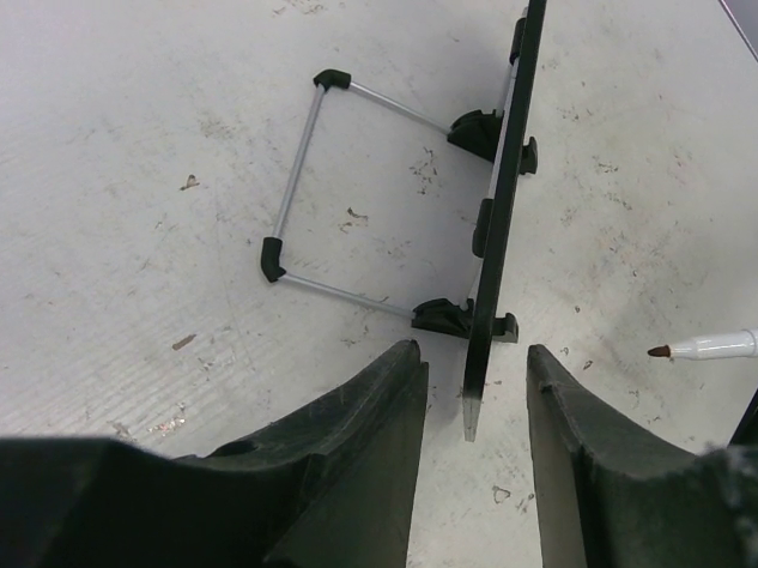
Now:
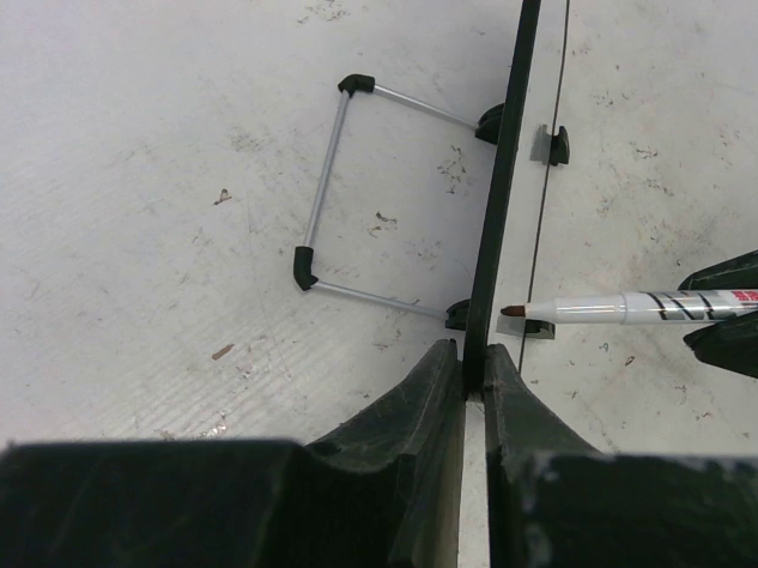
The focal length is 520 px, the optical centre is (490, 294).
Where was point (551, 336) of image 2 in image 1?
[514, 339]
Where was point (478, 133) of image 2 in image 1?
[450, 137]
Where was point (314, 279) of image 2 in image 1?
[282, 272]
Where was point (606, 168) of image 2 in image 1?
[570, 179]
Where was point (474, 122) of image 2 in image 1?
[447, 127]
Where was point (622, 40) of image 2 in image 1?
[588, 58]
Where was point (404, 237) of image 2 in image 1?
[374, 235]
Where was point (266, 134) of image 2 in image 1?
[237, 122]
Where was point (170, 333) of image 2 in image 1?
[128, 320]
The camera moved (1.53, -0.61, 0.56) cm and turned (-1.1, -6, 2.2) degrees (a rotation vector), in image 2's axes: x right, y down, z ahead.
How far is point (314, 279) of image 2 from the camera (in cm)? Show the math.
Same point in image 1: (282, 272)
Lens distortion: small
With the camera's turn undone = (282, 272) rotated by (1.1, 6, -2.2) degrees = (342, 270)
Shift in x = 342 - 314 = 28 px
Pixels from centre = 342 - 490 = -148 px
Depth = (focal length * move right - pixels from centre * move ahead) / shift = (520 * 1.53 - (-148) * 0.56) / 28 = (795.6 - (-82.88)) / 28 = 878.48 / 28 = 31.4 cm
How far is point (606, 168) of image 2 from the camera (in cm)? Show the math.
Same point in image 1: (570, 179)
Lens distortion: small
With the camera's turn undone = (570, 179) rotated by (1.1, 6, -2.2) degrees = (623, 162)
Shift in x = 623 - 606 = 17 px
Pixels from centre = 623 - 490 = 133 px
Depth = (focal length * move right - pixels from centre * move ahead) / shift = (520 * 1.53 - 133 * 0.56) / 17 = (795.6 - 74.48) / 17 = 721.12 / 17 = 42.4 cm
